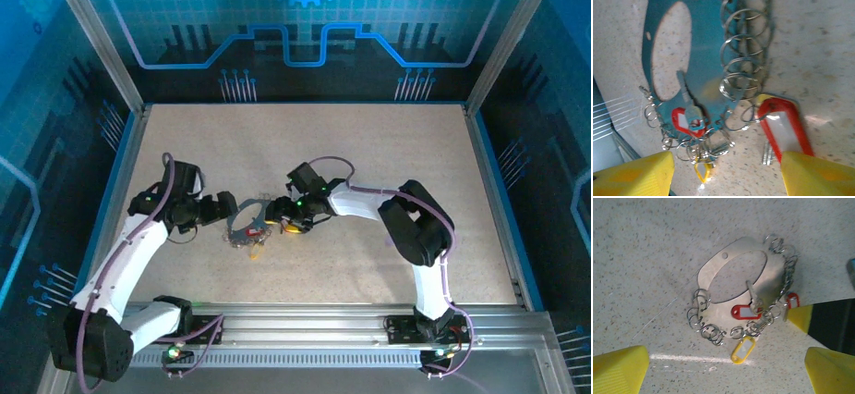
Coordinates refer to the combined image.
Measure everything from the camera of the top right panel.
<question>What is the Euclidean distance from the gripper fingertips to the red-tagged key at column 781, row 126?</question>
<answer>It's 3.6 centimeters.</answer>
